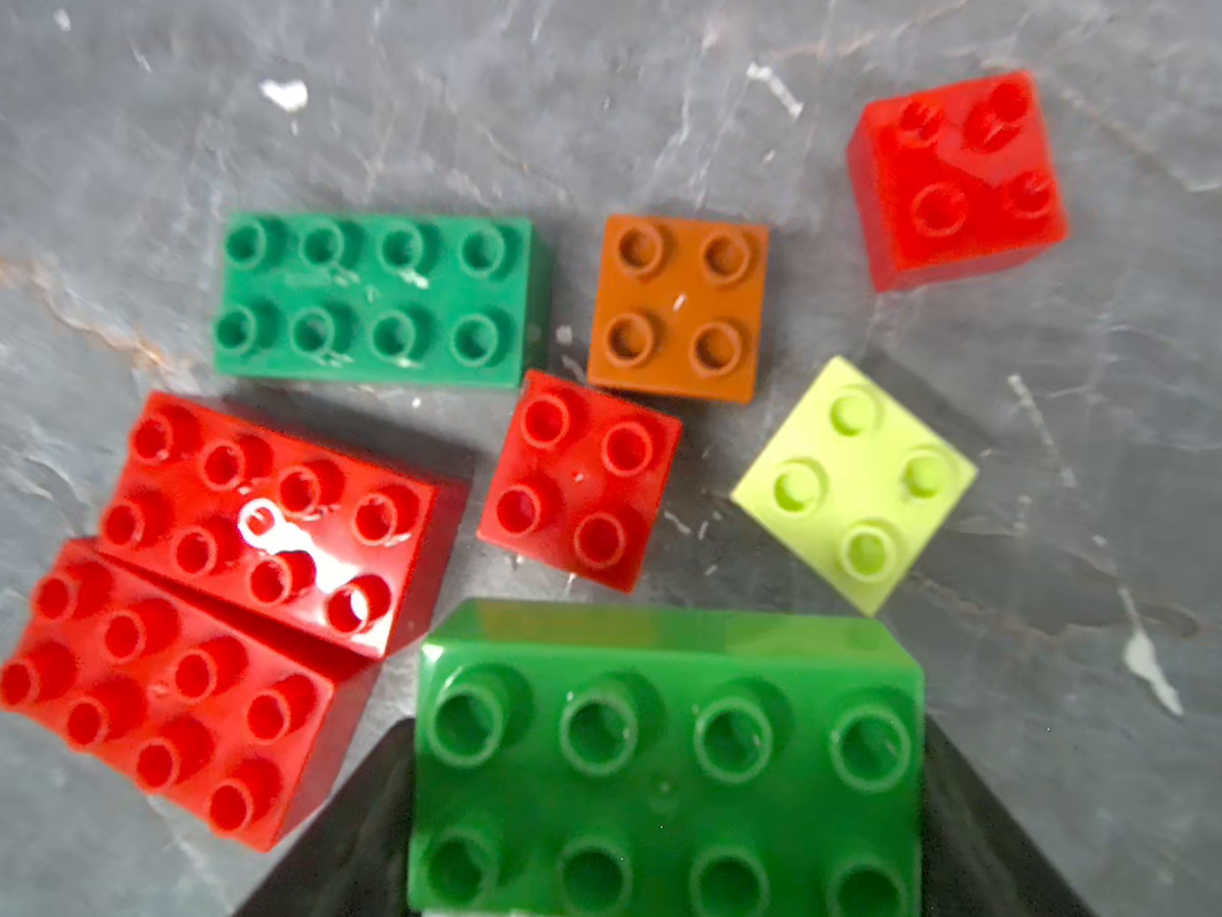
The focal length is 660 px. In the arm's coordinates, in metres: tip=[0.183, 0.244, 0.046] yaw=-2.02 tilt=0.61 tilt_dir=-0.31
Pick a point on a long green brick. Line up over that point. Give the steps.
Long green brick: pixel (666, 794)
Spot straight below the gripper: (666, 750)
Gap right in the image: about 0.001 m
Gap up in the image: about 0.002 m
Image right, in the arm's axes = (cos(yaw), sin(yaw)) = (cos(-2.02), sin(-2.02)) = (-0.434, -0.901)
Image up, in the arm's axes = (-sin(yaw), cos(yaw)) = (0.901, -0.434)
Move = gap right * image right + gap up * image up = 0.001 * (-0.434, -0.901) + 0.002 * (0.901, -0.434) = (0.001, -0.002) m
Target = tip + move = (0.183, 0.244) + (0.001, -0.002) = (0.184, 0.242) m
Length of the move = sqrt(0.001^2 + (-0.002)^2) = 0.002 m
Lined up already (within 0.02 m)? 0.002 < 0.02, so yes
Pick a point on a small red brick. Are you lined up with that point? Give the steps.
Small red brick: pixel (583, 480)
Spot straight below the gripper: (666, 750)
Gap right in the image: about -0.017 m
Gap up in the image: about 0.036 m
Image right, in the arm's axes = (cos(yaw), sin(yaw)) = (cos(-2.02), sin(-2.02)) = (-0.434, -0.901)
Image up, in the arm's axes = (-sin(yaw), cos(yaw)) = (0.901, -0.434)
Move = gap right * image right + gap up * image up = -0.017 * (-0.434, -0.901) + 0.036 * (0.901, -0.434) = (0.040, 0.000) m
Target = tip + move = (0.183, 0.244) + (0.040, 0.000) = (0.223, 0.244) m
Length of the move = sqrt(0.040^2 + 0.000^2) = 0.040 m
Lined up (within 0.02 m)? 0.040 >= 0.02, so no
